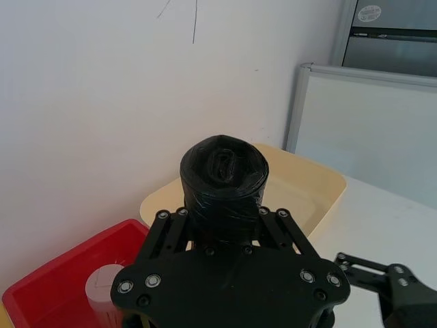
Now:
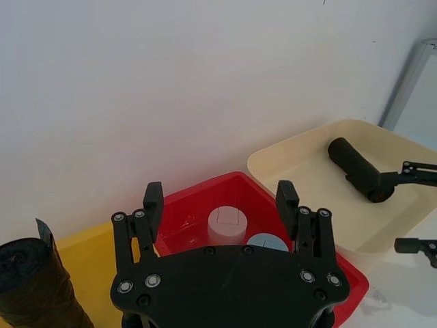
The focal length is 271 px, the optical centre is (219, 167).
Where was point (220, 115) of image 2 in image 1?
[102, 163]
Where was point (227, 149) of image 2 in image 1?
[122, 195]
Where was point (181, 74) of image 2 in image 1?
[40, 130]
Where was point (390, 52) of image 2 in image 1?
[275, 77]
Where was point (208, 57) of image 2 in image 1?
[71, 108]
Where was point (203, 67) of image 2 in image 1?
[66, 119]
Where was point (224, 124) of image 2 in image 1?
[110, 171]
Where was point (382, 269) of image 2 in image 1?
hidden
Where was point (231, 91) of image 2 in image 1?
[110, 138]
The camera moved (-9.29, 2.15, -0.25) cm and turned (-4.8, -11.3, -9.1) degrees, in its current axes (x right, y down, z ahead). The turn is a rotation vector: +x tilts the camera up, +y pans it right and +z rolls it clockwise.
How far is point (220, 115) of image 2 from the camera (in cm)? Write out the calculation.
Same point in image 1: (102, 163)
Lens distortion: small
With the camera's turn undone = (102, 163) rotated by (4.8, 11.3, 9.1) degrees = (164, 128)
Disparity in x = 164 − 220 = -56 px
Pixels from centre = 164 − 219 = -55 px
Depth = (focal length × move right − pixels from centre × move ahead) ÷ disparity = (271 × (-9.29) − (-55) × (-0.25)) ÷ (-56) = (-2517.59 − 13.75) ÷ (-56) = -2531.34 ÷ (-56) = 45.2 cm
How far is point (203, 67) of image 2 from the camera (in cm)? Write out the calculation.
Same point in image 1: (66, 119)
Lens distortion: small
With the camera's turn undone = (66, 119) rotated by (4.8, 11.3, 9.1) degrees = (138, 82)
Disparity in x = 138 − 203 = -65 px
Pixels from centre = 138 − 219 = -81 px
Depth = (focal length × move right − pixels from centre × move ahead) ÷ disparity = (271 × (-9.29) − (-81) × (-0.25)) ÷ (-65) = (-2517.59 − 20.25) ÷ (-65) = -2537.84 ÷ (-65) = 39.0 cm
